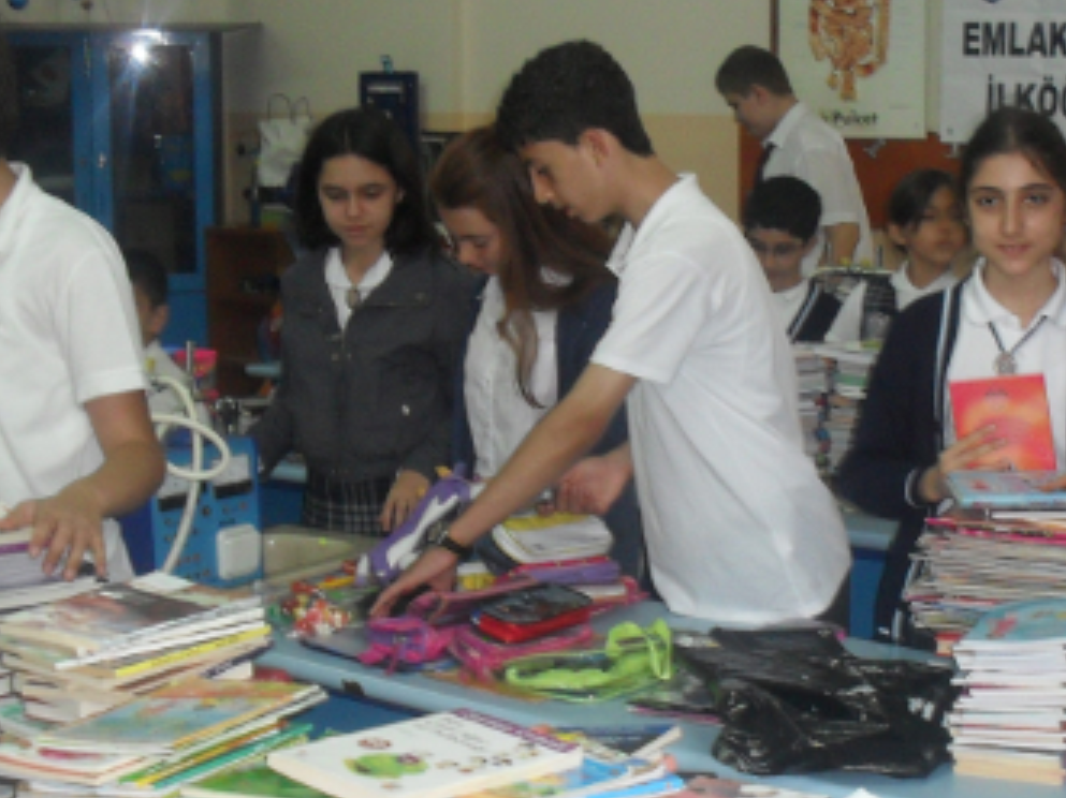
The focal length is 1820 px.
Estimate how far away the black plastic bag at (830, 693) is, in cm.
231.8
